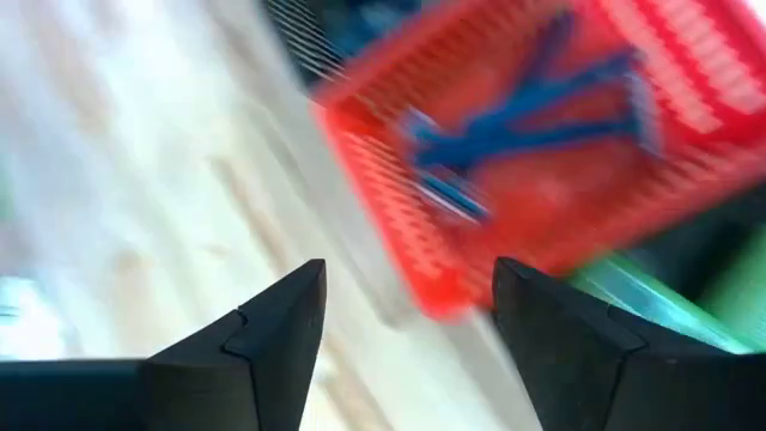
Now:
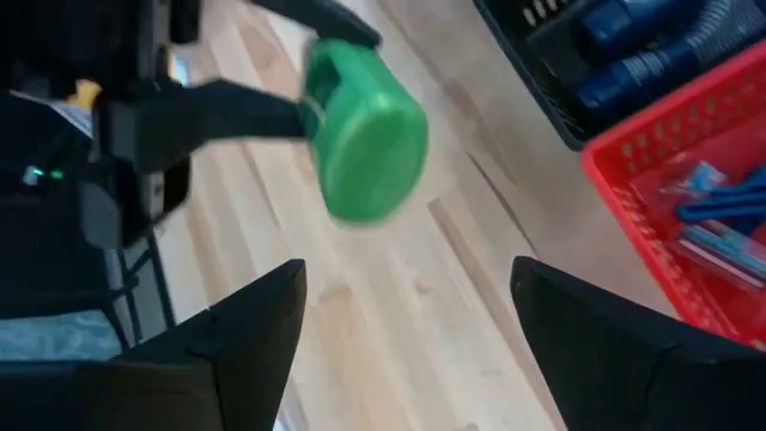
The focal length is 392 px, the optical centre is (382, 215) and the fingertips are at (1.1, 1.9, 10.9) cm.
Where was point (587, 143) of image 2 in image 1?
[331, 94]
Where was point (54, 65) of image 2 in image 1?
out of view
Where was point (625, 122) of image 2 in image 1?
[365, 70]
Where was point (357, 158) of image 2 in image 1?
out of view
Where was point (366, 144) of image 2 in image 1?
out of view
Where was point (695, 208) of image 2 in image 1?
[423, 157]
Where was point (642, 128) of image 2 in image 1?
[379, 75]
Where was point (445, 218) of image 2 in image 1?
[227, 169]
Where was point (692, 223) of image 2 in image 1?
[424, 170]
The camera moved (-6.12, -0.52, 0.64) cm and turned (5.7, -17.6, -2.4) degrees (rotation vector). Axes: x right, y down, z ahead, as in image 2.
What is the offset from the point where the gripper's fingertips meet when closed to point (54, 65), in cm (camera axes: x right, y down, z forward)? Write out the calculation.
Same point in image 1: out of view, so can't triangulate
Depth by eye: about 12.6 cm
Right of the camera: about -10.7 cm
Down from the camera: about -4.9 cm
From the fingertips = (right, down, depth) - fingertips = (-10.7, -4.9, 12.6) - (1.1, 1.9, 10.9) = (-11.8, -6.8, 1.7) cm
Between the fingers? no
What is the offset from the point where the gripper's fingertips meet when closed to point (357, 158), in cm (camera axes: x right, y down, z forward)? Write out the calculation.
Same point in image 1: out of view, so can't triangulate
Depth by eye: about 9.5 cm
Right of the camera = (x - centre x) * depth / focal length = (357 - 382) * 9.5 / 392 = -0.6 cm
Down from the camera = (y - centre y) * depth / focal length = (158 - 215) * 9.5 / 392 = -1.4 cm
From the fingertips = (right, down, depth) - fingertips = (-0.6, -1.4, 9.5) - (1.1, 1.9, 10.9) = (-1.7, -3.3, -1.4) cm
Between the fingers? no
